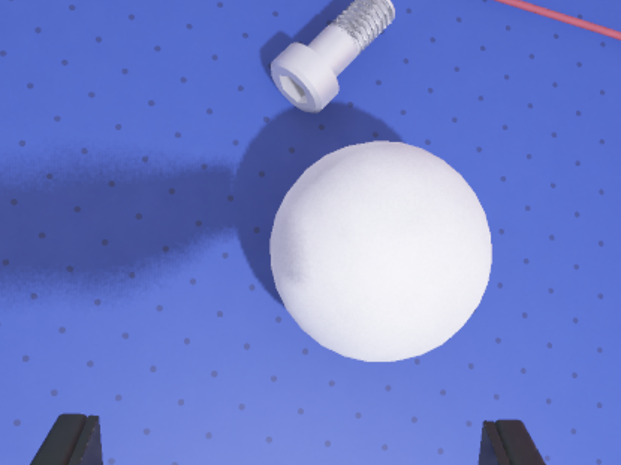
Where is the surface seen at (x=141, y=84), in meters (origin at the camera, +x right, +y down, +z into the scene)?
(-0.062, -0.054, 0.312)

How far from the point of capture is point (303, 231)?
25.6 centimetres

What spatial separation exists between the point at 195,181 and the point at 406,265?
0.324ft

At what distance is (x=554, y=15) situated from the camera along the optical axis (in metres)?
0.352

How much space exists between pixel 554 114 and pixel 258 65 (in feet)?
0.400

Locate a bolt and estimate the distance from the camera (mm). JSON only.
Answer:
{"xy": [331, 53], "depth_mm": 309}

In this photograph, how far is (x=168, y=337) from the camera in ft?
0.973

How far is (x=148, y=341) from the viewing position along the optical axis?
295 mm

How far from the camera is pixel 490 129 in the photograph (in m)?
0.339

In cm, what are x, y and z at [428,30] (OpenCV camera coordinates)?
(4.7, -8.0, 34.1)

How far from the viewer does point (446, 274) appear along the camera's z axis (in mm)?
250

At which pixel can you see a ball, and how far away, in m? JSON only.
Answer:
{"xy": [380, 251], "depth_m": 0.245}

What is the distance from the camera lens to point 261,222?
312mm

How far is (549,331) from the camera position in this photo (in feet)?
1.076
